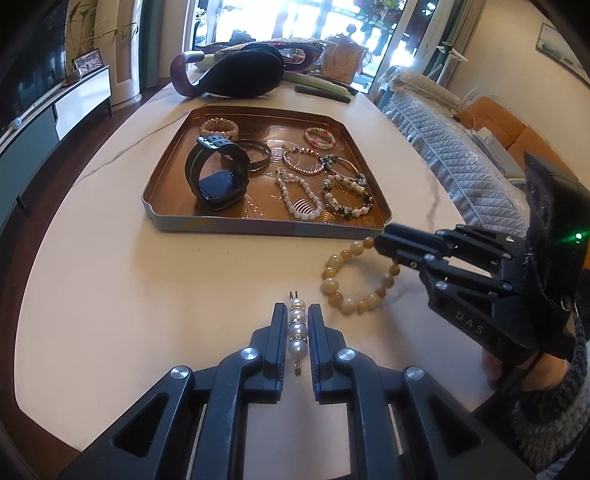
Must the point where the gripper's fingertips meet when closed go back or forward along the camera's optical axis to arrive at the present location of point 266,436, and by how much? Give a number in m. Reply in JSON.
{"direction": "back", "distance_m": 0.023}

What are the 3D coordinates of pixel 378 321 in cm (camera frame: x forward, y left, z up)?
(17.3, -6.8, -5.9)

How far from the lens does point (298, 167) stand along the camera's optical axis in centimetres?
26.4

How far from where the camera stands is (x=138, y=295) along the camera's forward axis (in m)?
0.139

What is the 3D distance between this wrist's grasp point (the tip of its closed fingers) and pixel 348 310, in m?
0.058

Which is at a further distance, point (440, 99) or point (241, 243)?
point (440, 99)

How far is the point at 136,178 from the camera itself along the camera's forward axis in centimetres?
20.0

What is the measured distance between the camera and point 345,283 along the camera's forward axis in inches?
7.37

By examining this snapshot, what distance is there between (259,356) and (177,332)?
8.9 cm

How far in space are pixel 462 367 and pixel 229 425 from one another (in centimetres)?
23.3

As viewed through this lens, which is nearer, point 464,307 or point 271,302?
point 464,307

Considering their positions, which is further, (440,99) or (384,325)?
(440,99)

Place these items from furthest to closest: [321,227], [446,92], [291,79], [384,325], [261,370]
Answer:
1. [446,92]
2. [291,79]
3. [321,227]
4. [384,325]
5. [261,370]

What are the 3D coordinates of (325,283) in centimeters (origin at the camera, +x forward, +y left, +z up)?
(17.6, -2.3, -2.6)

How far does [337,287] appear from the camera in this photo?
177mm

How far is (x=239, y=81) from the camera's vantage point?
318mm

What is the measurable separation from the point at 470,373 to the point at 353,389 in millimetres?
209

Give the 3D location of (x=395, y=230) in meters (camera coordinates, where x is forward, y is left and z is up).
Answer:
(0.168, -0.079, 0.015)

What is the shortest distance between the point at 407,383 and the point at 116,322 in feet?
0.592

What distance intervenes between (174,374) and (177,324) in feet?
0.279

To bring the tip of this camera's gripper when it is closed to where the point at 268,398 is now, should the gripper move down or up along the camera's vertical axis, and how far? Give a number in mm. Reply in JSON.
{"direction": "down", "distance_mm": 17}

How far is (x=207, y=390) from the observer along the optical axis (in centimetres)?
6.4

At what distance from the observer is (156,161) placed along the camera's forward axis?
221 mm

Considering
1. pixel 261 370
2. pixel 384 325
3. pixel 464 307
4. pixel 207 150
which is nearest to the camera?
pixel 261 370

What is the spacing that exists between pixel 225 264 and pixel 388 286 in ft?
0.467

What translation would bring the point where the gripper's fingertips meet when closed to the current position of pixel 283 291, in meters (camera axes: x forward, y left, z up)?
(0.039, 0.009, 0.004)

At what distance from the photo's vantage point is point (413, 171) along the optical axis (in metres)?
0.349
